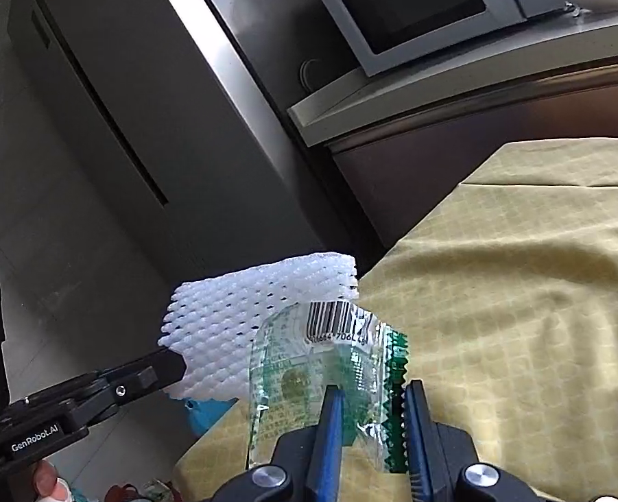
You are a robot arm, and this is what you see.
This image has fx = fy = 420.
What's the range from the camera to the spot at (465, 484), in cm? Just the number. 6.7
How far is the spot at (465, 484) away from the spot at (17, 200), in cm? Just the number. 160.2
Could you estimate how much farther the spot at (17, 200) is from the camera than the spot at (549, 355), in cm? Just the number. 104.9
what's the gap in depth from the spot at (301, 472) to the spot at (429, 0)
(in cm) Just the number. 58.6
